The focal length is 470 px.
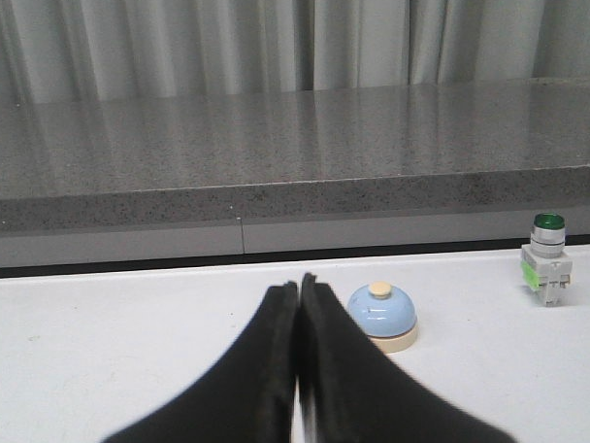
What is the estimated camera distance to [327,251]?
1.822 ft

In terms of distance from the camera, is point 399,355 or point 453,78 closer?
point 399,355

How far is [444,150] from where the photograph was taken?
58.1 centimetres

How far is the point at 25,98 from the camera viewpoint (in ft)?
3.637

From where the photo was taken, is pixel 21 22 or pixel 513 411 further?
pixel 21 22

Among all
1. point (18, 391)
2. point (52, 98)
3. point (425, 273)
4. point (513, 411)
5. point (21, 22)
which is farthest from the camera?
point (52, 98)

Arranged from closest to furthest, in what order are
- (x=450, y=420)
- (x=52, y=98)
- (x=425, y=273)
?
(x=450, y=420) → (x=425, y=273) → (x=52, y=98)

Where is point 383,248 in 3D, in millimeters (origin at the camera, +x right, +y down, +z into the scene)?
(103, 31, 551)

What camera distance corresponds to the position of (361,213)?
20.60 inches

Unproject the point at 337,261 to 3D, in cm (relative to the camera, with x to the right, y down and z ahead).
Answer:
(4.8, 4.6, 54.2)

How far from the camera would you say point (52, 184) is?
21.42 inches

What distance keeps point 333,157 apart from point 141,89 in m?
0.709

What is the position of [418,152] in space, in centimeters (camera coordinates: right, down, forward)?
(15.1, -8.5, 58.0)

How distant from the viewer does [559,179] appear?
501 millimetres

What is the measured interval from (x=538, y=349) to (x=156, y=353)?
1.034 feet

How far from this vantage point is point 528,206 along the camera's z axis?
20.58 inches

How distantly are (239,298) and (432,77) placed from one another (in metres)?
0.817

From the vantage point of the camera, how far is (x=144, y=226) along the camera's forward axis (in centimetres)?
52.9

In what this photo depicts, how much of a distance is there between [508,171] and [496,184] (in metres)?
0.018

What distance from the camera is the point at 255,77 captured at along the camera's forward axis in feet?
3.636

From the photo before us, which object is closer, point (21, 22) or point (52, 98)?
point (21, 22)

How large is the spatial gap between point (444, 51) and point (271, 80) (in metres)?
0.400

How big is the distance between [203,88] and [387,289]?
0.862 metres
